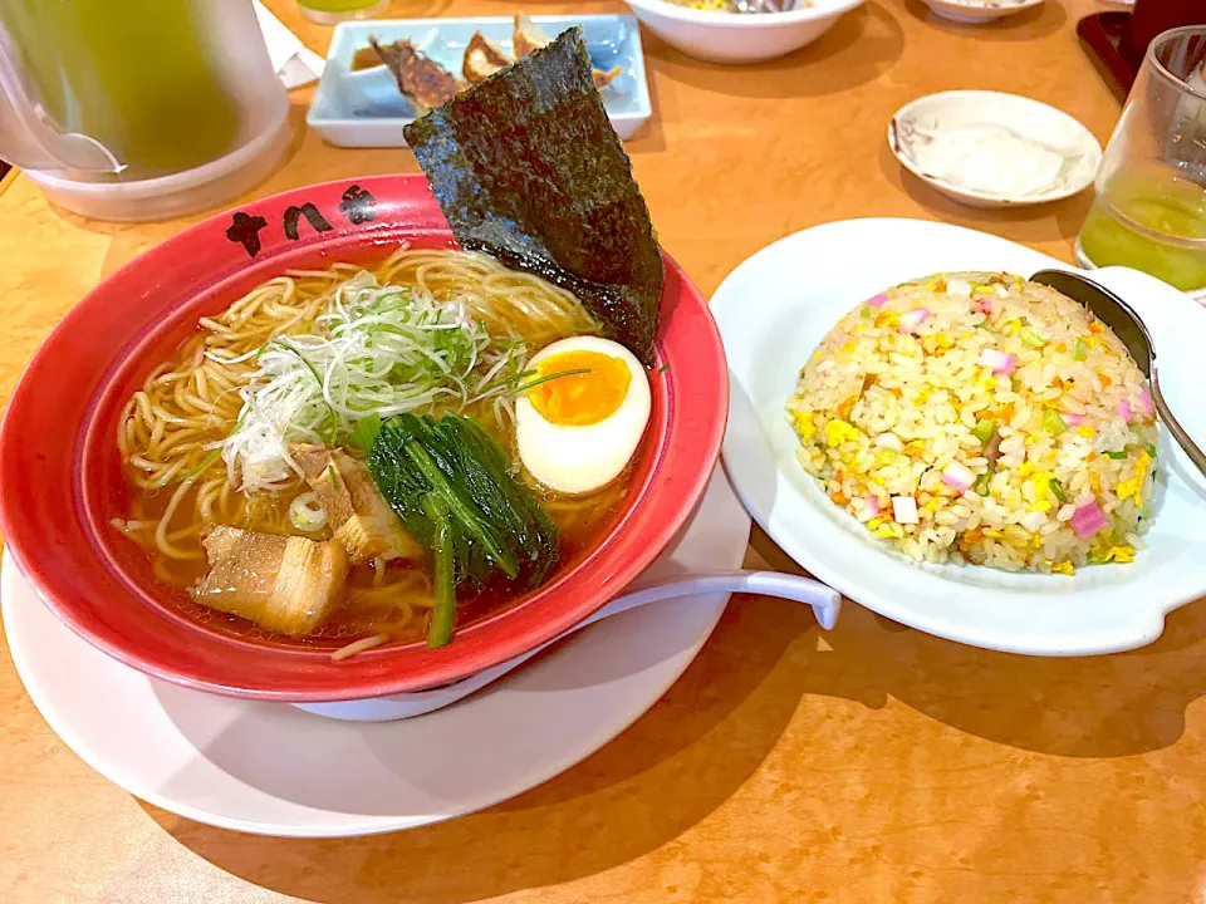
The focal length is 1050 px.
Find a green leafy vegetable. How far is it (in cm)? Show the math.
Location: (461, 507)
Edge pixels: (401, 414), (521, 585)
Apparent size = √((521 - 401)² + (585 - 414)²) = 209 px
True size ≈ 6.1 cm
Depth = focal length · true size / apparent size = 1050 · 6.1 / 209 = 30.6 cm
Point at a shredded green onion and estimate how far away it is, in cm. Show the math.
Location: (364, 377)
Edge pixels: (224, 445), (515, 339)
Apparent size = √((515 - 224)² + (445 - 339)²) = 310 px
True size ≈ 10.2 cm
Depth = focal length · true size / apparent size = 1050 · 10.2 / 310 = 34.5 cm
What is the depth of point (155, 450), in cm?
33.3
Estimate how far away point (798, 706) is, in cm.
31.1
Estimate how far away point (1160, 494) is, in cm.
33.7
